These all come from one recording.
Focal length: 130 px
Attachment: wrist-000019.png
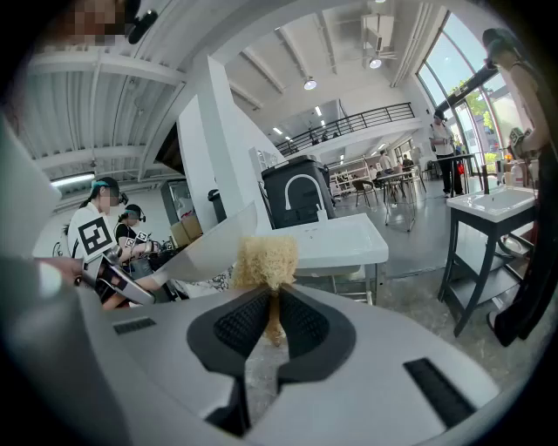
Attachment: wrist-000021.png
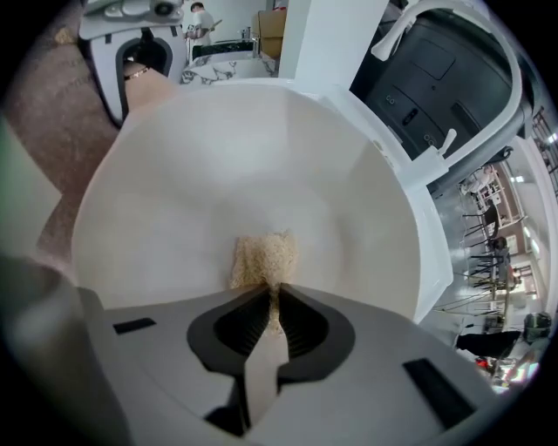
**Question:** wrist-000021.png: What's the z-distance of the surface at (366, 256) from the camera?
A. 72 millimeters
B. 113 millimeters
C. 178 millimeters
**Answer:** C. 178 millimeters

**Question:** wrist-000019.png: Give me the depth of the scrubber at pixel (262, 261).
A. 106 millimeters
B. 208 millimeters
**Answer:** A. 106 millimeters

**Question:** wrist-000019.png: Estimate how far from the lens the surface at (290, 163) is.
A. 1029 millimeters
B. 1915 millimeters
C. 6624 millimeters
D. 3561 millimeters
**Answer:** A. 1029 millimeters

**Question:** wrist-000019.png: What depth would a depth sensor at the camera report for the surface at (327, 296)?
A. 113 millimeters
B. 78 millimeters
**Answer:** B. 78 millimeters

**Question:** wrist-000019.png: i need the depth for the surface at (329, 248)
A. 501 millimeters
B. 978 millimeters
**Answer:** A. 501 millimeters

